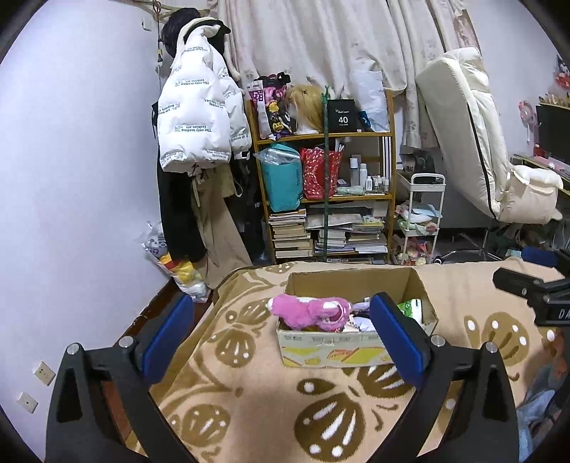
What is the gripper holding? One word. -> Nothing
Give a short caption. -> Robot grippers face an open box on a patterned cover in a cluttered room.
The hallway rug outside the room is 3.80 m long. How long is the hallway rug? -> The hallway rug is 3.80 m long.
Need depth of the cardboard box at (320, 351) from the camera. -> 29.4 centimetres.
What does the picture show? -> A cluttered room with an open box of items on a brown patterned cover, a shelf of books and bags behind it, and clothes hanging on the left.
